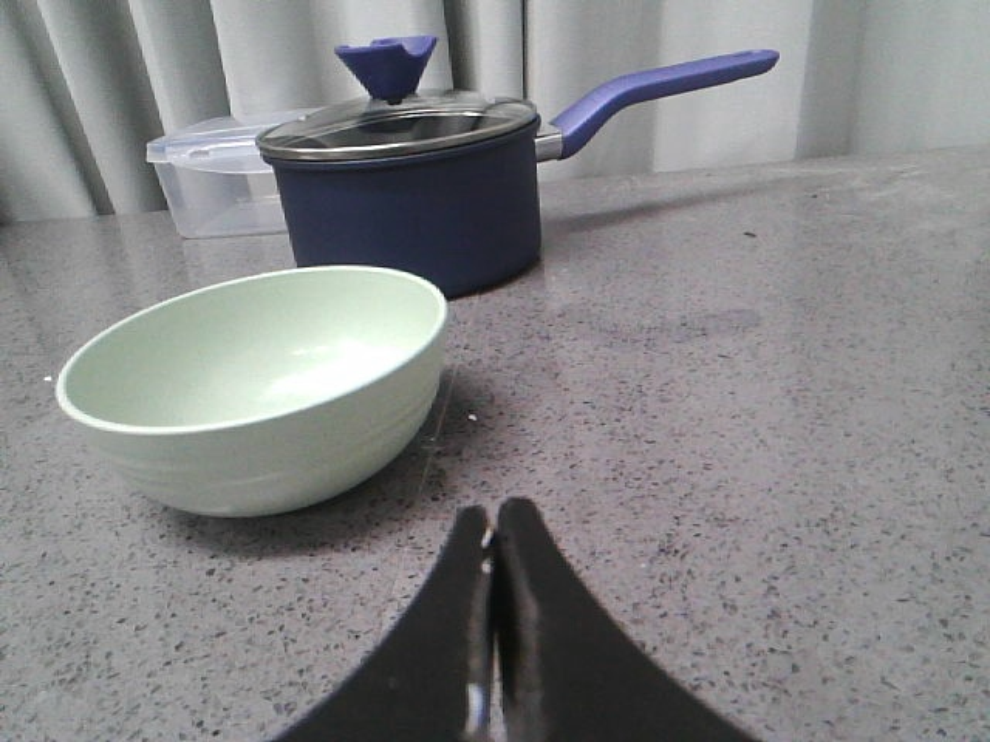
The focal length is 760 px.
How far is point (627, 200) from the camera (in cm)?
59.3
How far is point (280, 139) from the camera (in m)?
0.437
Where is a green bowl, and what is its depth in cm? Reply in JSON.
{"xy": [256, 385], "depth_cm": 33.3}
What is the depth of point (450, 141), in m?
0.400
